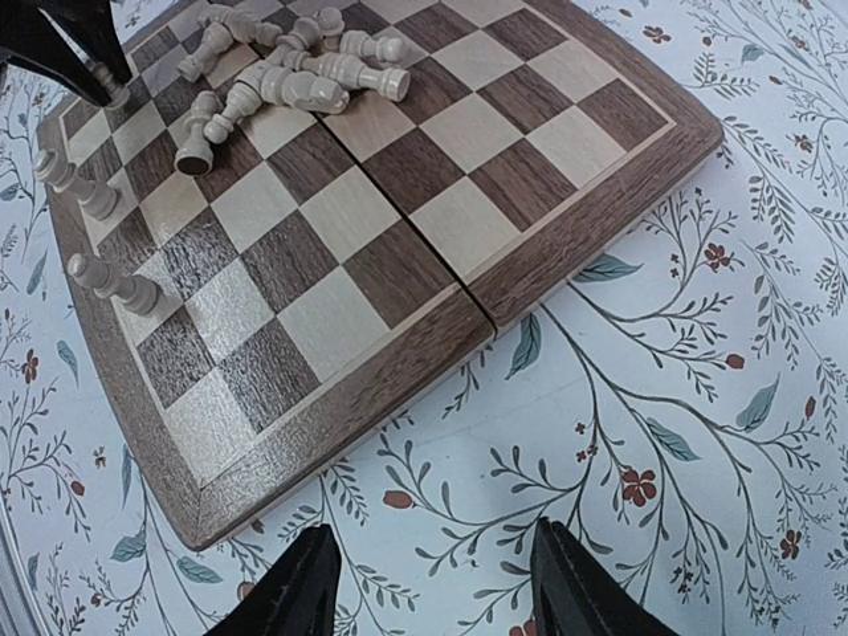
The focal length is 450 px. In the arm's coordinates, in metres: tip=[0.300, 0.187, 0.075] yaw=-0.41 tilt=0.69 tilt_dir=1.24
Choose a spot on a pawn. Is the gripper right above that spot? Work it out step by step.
Pawn: pixel (96, 274)
Where the gripper would land: (444, 499)
Error right in the image ~ -0.118 m
Error up in the image ~ 0.076 m
Image right, in the arm's axes = (cos(yaw), sin(yaw)) = (cos(-0.41), sin(-0.41)) = (0.917, -0.399)
Image up, in the arm's axes = (-sin(yaw), cos(yaw)) = (0.399, 0.917)
Move = error right * image right + error up * image up = -0.118 * (0.917, -0.399) + 0.076 * (0.399, 0.917) = (-0.078, 0.117) m
New position = tip + move = (0.300, 0.187) + (-0.078, 0.117) = (0.222, 0.304) m
Distance to move = sqrt((-0.078)**2 + 0.117**2) = 0.141 m
Lined up (within 0.02 m)? 0.141 >= 0.02, so no
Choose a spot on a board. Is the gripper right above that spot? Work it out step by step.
Board: pixel (354, 248)
Where the gripper would land: (444, 499)
Error right in the image ~ -0.029 m
Error up in the image ~ 0.091 m
Image right, in the arm's axes = (cos(yaw), sin(yaw)) = (cos(-0.41), sin(-0.41)) = (0.917, -0.399)
Image up, in the arm's axes = (-sin(yaw), cos(yaw)) = (0.399, 0.917)
Move = error right * image right + error up * image up = -0.029 * (0.917, -0.399) + 0.091 * (0.399, 0.917) = (0.010, 0.095) m
New position = tip + move = (0.300, 0.187) + (0.010, 0.095) = (0.310, 0.282) m
Distance to move = sqrt(0.010**2 + 0.095**2) = 0.096 m
Lined up (within 0.02 m)? 0.096 >= 0.02, so no
